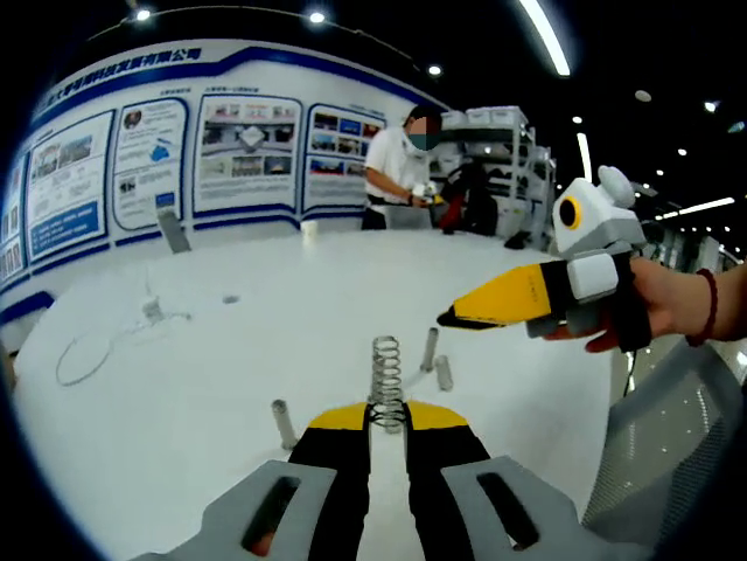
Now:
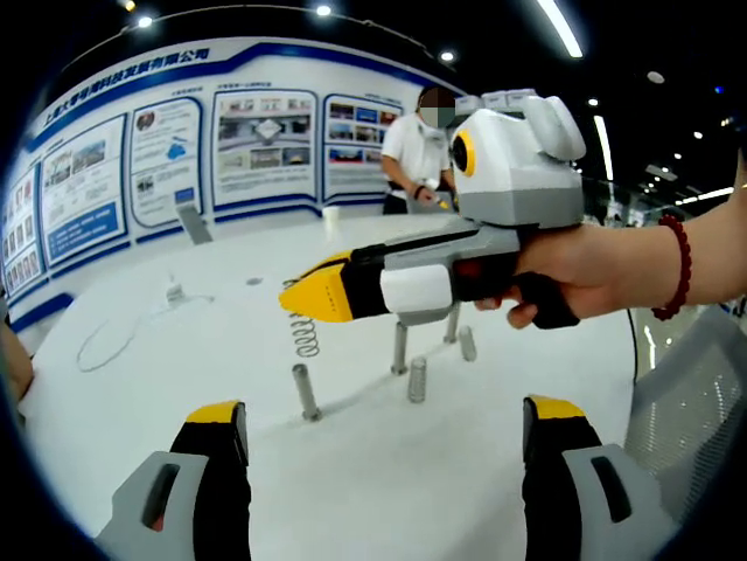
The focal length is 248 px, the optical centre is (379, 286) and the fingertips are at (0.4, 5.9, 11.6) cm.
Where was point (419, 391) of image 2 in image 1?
[396, 422]
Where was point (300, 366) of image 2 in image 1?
[279, 402]
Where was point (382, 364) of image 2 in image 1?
[358, 393]
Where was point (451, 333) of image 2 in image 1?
[427, 362]
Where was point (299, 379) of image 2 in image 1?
[278, 414]
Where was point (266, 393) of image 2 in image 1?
[245, 422]
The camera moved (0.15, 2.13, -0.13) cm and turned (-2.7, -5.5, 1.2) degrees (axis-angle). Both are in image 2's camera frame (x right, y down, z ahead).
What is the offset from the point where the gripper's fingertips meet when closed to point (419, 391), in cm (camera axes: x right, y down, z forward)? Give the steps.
Same point in image 1: (396, 422)
Lens distortion: too large to triangulate
Depth by eye ≈ 21.1 cm
Right of the camera ≈ 3.6 cm
Down from the camera ≈ 9.6 cm
Offset = (right, down, depth) − fingertips = (3.6, 9.6, 21.1) − (0.4, 5.9, 11.6) = (3.2, 3.7, 9.5) cm
If I closed now, would that point be between the fingertips? no
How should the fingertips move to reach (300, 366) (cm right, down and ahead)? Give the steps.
Same point in image 1: (279, 402)
Lens distortion: too large to triangulate
Depth by eye ≈ 16.7 cm
Right of the camera ≈ -5.8 cm
Down from the camera ≈ 5.8 cm
Offset = (right, down, depth) − fingertips = (-5.8, 5.8, 16.7) − (0.4, 5.9, 11.6) = (-6.2, -0.1, 5.1) cm
If I closed now, would that point be between the fingertips? no
